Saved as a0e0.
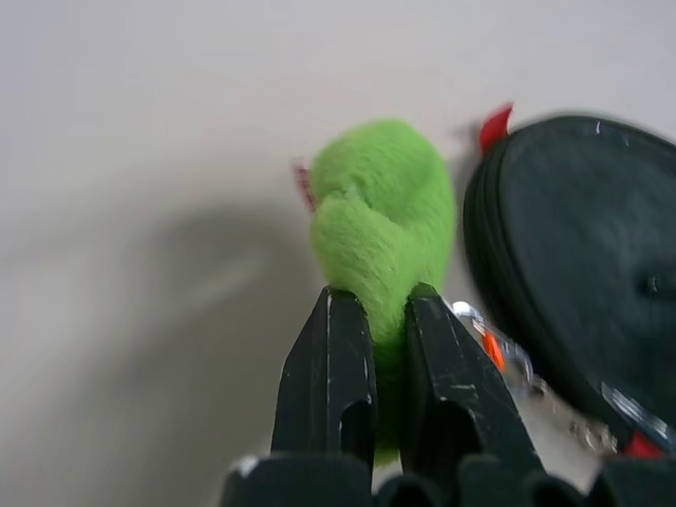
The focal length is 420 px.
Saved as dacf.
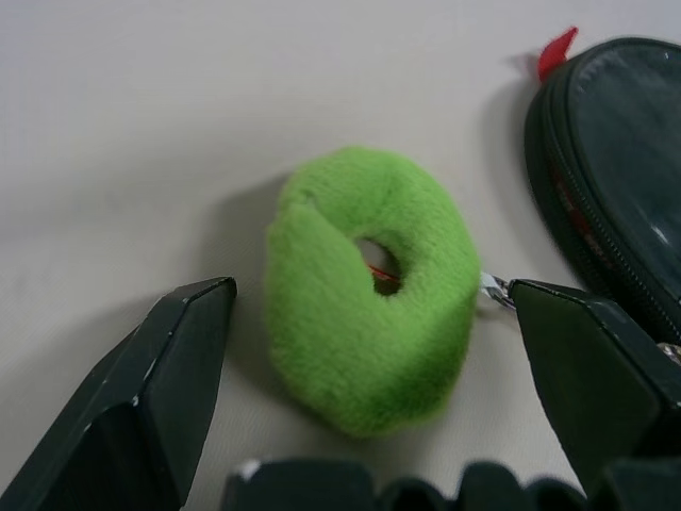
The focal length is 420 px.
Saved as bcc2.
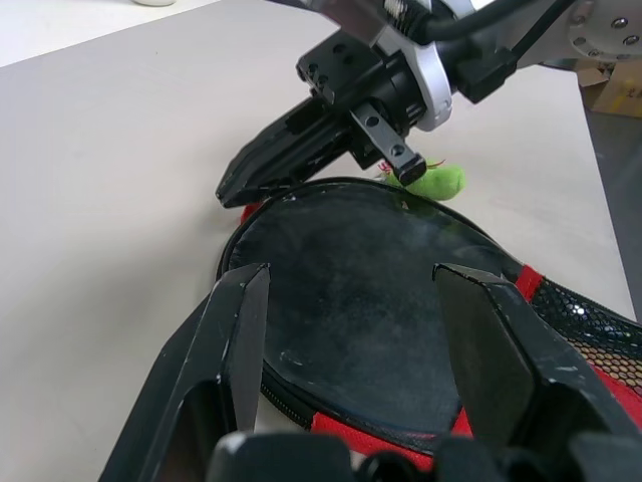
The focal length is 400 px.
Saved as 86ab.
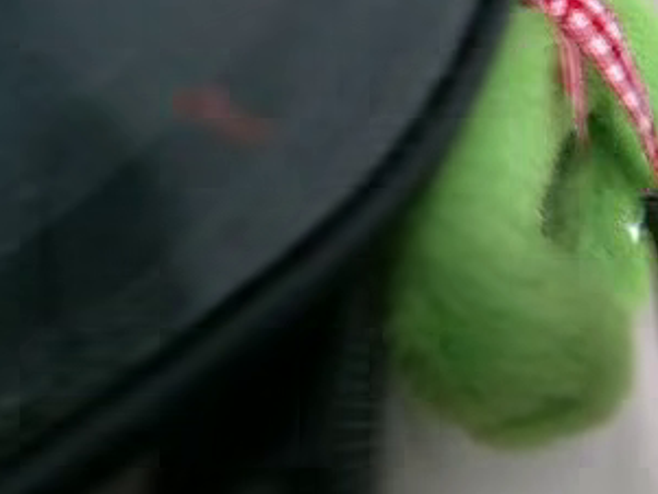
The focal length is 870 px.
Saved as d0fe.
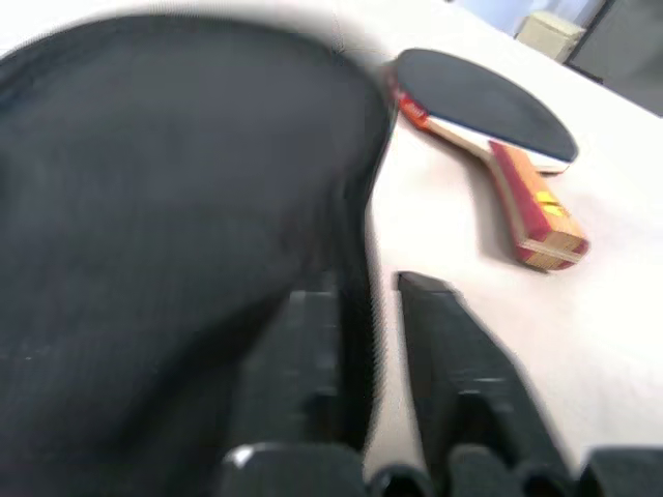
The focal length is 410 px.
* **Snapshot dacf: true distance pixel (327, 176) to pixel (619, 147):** 11.7 centimeters.
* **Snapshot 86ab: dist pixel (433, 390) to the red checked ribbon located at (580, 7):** 4.7 centimeters.
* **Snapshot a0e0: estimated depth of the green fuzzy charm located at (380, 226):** 8.5 centimeters.
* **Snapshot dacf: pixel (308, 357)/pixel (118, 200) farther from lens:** Pixel (118, 200).
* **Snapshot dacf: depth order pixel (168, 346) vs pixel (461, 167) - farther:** Pixel (461, 167).
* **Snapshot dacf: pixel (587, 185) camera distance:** 13.3 centimeters.
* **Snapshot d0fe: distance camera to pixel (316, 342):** 6.4 centimeters.
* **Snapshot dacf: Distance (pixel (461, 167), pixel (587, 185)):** 4.0 centimeters.
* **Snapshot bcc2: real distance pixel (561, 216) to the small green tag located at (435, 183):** 11.7 centimeters.
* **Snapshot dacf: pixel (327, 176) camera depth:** 9.9 centimeters.
